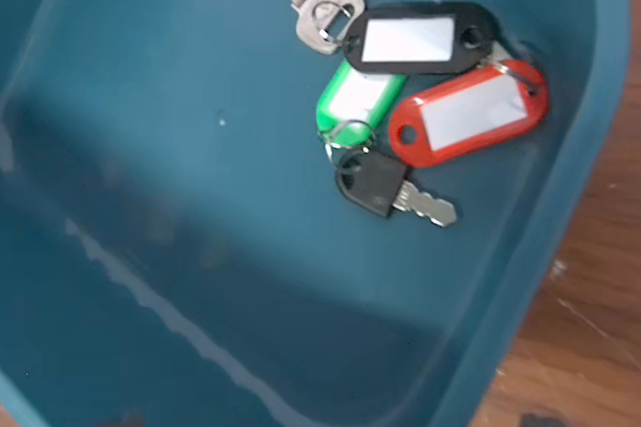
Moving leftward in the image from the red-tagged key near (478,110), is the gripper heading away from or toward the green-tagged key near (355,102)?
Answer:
Toward
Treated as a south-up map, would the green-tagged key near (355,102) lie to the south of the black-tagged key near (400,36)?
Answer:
No
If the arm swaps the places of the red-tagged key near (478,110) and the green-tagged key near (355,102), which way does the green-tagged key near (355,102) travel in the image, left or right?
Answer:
Right
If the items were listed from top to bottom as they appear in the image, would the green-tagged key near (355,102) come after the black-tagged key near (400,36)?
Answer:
Yes
